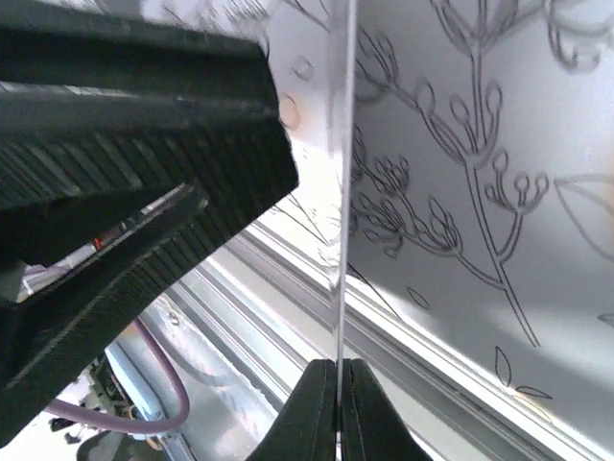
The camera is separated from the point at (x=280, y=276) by 0.150 meters.
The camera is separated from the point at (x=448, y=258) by 0.087 meters.
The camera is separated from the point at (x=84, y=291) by 0.072 meters.
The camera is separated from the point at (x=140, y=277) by 0.070 meters.
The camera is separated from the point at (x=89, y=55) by 0.070 meters.
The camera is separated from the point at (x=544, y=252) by 0.070 meters.
